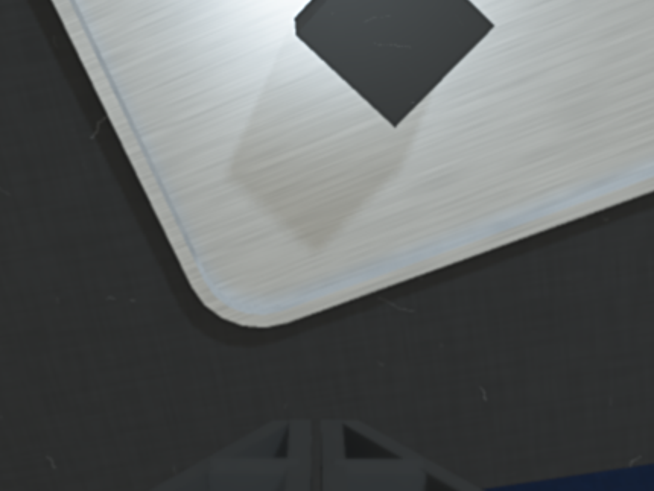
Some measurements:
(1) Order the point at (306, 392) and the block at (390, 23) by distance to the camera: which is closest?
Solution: The block at (390, 23)
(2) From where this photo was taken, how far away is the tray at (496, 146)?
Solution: About 0.378 m
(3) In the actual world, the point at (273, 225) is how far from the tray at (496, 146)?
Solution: About 0.106 m
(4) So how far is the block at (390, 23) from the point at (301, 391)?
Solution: About 0.198 m
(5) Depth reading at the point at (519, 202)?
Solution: About 0.389 m
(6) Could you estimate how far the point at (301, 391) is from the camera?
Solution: About 0.425 m
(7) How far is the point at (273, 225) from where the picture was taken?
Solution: About 0.387 m
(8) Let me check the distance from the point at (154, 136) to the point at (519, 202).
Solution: About 0.168 m
